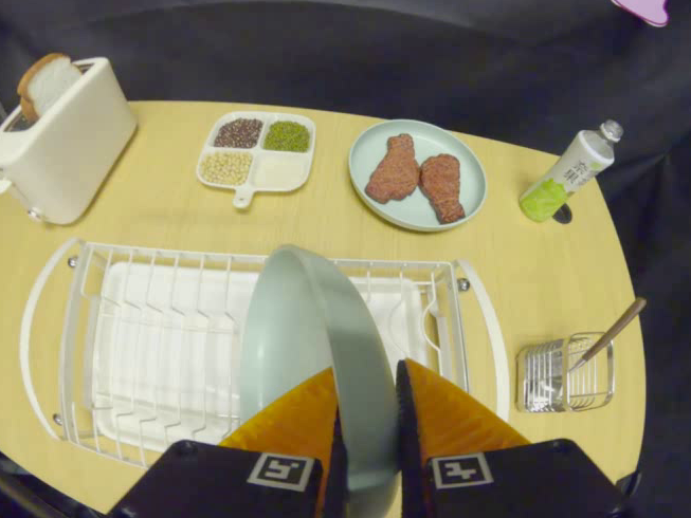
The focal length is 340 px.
> ok so the wooden table near (537, 266) and the spoon near (613, 331), which one is further away from the camera in this shot
Use a full sentence.
From the camera's viewpoint, the farther of the wooden table near (537, 266) and the spoon near (613, 331) is the wooden table.
> need distance the spoon near (613, 331) to the surface at (562, 34)
Use a full sentence.
The distance from the spoon near (613, 331) to the surface at (562, 34) is 56.2cm.
> How much distance separates the camera from the surface at (562, 34)? Use a full sentence.
The camera sees the surface at (562, 34) at a depth of 37.1cm.
> Looking at this photo, what's the depth of the bottle near (569, 171)? Use a full sentence.
Seen from the camera, the bottle near (569, 171) lies at a depth of 36.3cm.
> Tell me the distance from the viewpoint to the surface at (268, 201). Use a full sentence.
The camera sees the surface at (268, 201) at a depth of 43.9cm.
> Do you think the surface at (431, 54) or the surface at (196, 431) is closer to the camera? Use a full sentence.
Depth-wise, of the surface at (431, 54) and the surface at (196, 431), the nearer is the surface at (196, 431).
> What distance separates the surface at (573, 198) from the camera? Use a full sentence.
From the viewpoint of this photo, the surface at (573, 198) is 53.1cm away.
